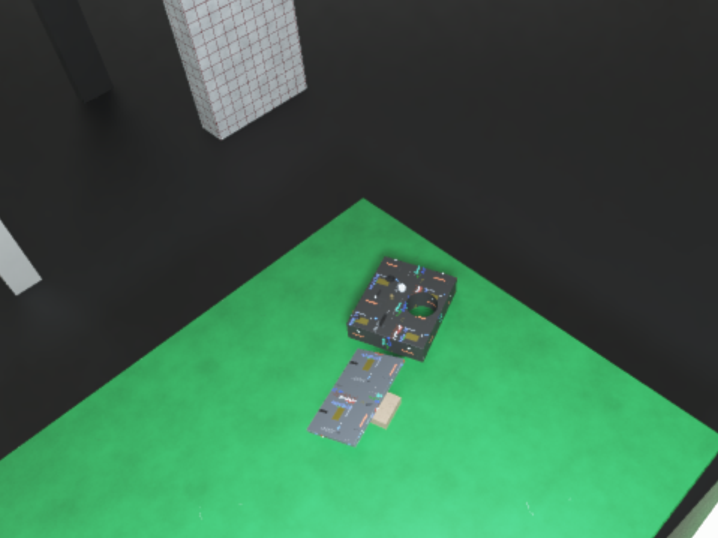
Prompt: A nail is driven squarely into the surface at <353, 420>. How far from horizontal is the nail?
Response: 74 degrees

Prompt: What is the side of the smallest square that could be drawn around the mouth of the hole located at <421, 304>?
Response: 5.1 centimetres

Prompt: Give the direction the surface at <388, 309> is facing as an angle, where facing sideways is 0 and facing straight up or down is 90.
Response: 88 degrees

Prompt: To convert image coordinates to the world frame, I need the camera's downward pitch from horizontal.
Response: 49 degrees

